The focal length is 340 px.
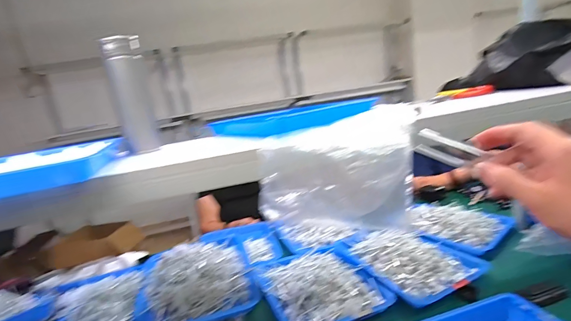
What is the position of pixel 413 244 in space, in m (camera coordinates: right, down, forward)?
(0.328, 0.218, 0.858)

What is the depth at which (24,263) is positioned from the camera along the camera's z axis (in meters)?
2.177

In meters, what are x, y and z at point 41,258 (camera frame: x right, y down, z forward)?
(-1.720, 0.692, 2.264)

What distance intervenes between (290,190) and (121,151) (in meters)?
0.374

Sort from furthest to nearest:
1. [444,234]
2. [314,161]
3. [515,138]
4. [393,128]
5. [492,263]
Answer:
[444,234]
[492,263]
[393,128]
[314,161]
[515,138]

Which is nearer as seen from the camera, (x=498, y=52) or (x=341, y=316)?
(x=341, y=316)

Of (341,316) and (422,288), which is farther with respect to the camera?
(422,288)

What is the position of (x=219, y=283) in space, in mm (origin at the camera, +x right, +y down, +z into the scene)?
(-141, 263, 693)

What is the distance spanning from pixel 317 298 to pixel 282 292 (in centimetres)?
9.2

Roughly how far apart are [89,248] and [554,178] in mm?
2393

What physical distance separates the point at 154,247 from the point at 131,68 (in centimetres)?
210.4

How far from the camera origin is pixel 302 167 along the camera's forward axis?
475mm

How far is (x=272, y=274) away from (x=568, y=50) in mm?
779

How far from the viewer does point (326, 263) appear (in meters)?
0.823

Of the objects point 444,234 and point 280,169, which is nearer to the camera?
point 280,169

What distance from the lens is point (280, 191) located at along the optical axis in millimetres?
477

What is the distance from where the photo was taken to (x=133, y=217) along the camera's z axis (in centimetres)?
239.6

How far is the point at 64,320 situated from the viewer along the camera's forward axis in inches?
27.59

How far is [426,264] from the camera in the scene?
795 millimetres

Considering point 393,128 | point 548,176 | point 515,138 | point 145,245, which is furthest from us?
point 145,245

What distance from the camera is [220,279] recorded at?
72.2 centimetres

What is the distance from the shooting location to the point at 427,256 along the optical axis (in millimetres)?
827

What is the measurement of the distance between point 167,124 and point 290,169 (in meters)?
2.525
